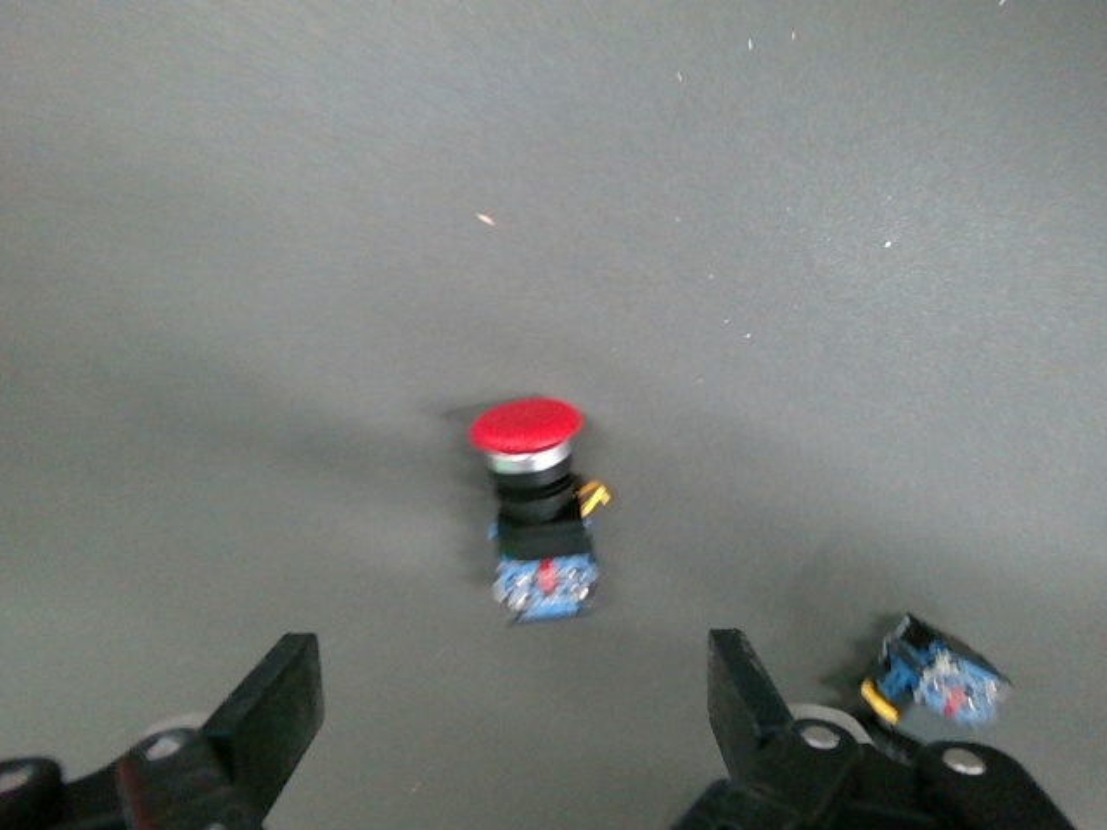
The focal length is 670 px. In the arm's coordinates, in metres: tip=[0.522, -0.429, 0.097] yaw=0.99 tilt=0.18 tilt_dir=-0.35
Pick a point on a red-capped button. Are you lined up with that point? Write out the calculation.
Red-capped button: pixel (530, 502)
Going straight down, the gripper lands at: (520, 547)
Offset right in the picture ≈ 0.004 m
Offset up in the picture ≈ 0.017 m
Picture right, in the arm's axes = (cos(yaw), sin(yaw)) = (cos(0.99), sin(0.99)) = (0.549, 0.836)
Picture up, in the arm's axes = (-sin(yaw), cos(yaw)) = (-0.836, 0.549)
Move = offset right * picture right + offset up * picture up = 0.004 * (0.549, 0.836) + 0.017 * (-0.836, 0.549) = (-0.012, 0.013) m
Goal = tip + move = (0.522, -0.429) + (-0.012, 0.013) = (0.510, -0.416) m
Length of the move = sqrt((-0.012)^2 + 0.013^2) = 0.018 m
Lined up (within 0.02 m)? 0.018 < 0.02, so yes
